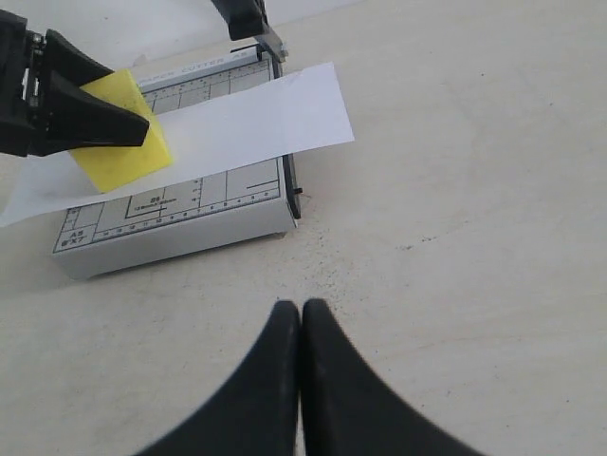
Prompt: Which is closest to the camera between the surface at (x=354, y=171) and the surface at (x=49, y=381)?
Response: the surface at (x=49, y=381)

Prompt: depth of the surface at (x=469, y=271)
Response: 29.0 cm

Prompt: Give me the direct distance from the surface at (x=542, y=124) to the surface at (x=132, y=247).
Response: 32.2 cm

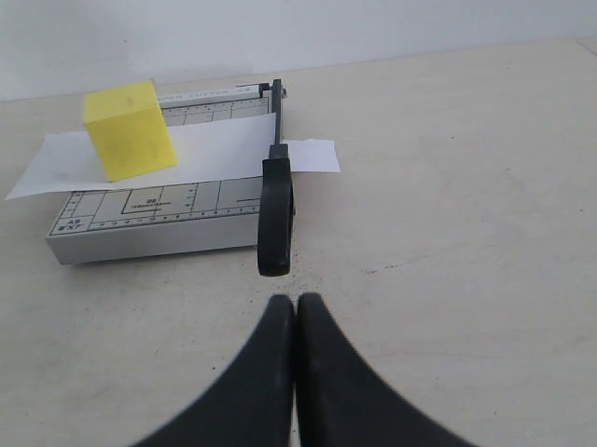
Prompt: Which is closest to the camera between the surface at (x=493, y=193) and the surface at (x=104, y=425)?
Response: the surface at (x=104, y=425)

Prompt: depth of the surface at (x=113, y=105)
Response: 39.5 cm

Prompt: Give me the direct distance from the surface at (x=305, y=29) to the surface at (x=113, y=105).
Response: 31.2 cm

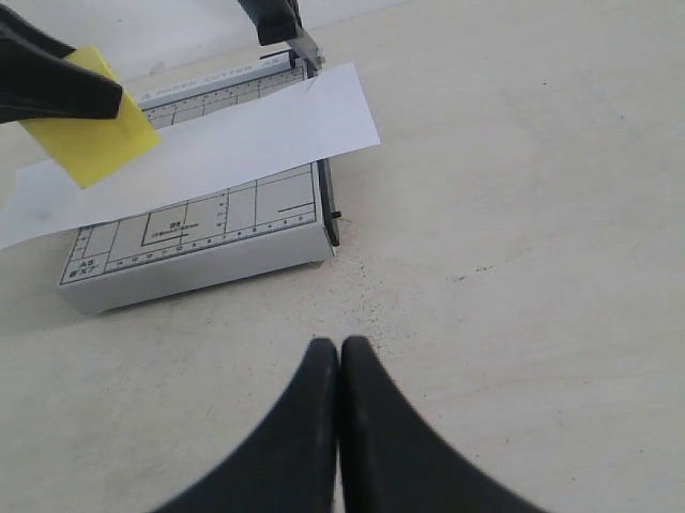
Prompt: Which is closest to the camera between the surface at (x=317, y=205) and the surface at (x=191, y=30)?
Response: the surface at (x=317, y=205)

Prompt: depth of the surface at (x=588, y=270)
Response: 29.6 cm

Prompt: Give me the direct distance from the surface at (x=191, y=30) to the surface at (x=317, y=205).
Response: 36.8 cm

